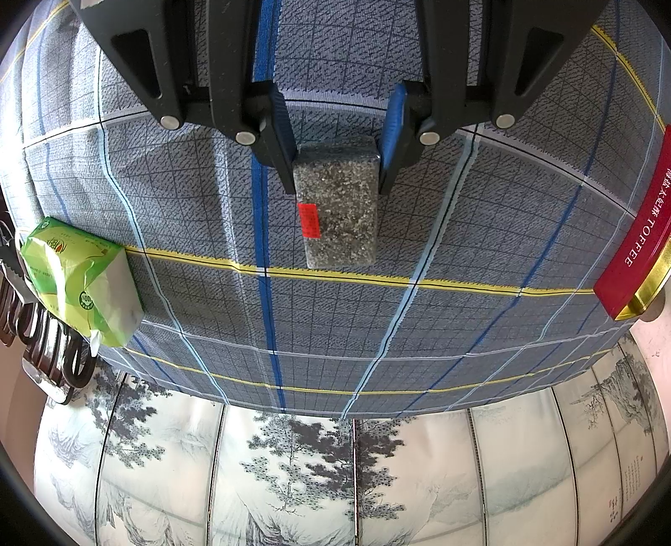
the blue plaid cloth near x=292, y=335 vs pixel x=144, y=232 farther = blue plaid cloth near x=292, y=335
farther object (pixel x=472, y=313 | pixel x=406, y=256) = pixel x=472, y=313
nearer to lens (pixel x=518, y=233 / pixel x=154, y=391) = pixel x=518, y=233
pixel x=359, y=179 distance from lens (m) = 0.100
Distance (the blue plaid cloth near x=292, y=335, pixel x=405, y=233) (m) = 0.134
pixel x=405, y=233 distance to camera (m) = 0.149
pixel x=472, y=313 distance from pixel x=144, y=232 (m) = 0.270
